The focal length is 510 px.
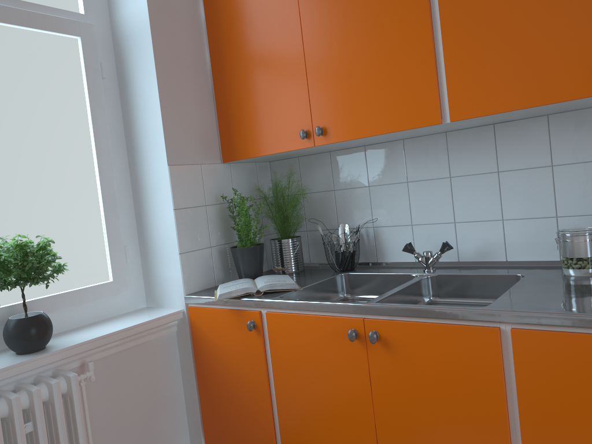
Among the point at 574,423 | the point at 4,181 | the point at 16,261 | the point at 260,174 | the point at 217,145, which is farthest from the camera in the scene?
the point at 260,174

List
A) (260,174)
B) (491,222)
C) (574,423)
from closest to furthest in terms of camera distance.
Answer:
1. (574,423)
2. (491,222)
3. (260,174)

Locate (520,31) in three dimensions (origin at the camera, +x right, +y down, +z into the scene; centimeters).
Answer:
(72, -56, 155)

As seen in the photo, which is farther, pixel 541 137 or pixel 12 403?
pixel 541 137

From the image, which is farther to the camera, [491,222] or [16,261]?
[491,222]

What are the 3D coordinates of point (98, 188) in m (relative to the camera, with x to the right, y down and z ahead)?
(-0.77, -0.12, 2.16)

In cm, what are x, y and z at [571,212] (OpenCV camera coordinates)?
(104, -1, 183)

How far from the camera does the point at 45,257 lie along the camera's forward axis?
171 centimetres

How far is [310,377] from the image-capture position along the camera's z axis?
1.79 metres

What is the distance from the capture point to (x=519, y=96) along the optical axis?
1.57m

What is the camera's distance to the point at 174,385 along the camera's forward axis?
2194 mm

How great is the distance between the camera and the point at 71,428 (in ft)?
5.67

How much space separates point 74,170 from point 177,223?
1.52 ft

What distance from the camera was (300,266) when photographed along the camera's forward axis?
7.95 ft

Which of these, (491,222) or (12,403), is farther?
(491,222)

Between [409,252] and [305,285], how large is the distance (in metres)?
0.45

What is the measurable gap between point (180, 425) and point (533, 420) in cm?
144

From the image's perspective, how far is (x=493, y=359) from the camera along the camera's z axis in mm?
1393

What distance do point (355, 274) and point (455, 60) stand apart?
0.97m

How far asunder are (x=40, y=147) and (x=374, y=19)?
1.34m

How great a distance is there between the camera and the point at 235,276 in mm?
2402

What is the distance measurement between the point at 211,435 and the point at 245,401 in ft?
0.94

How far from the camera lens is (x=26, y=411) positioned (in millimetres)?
1640
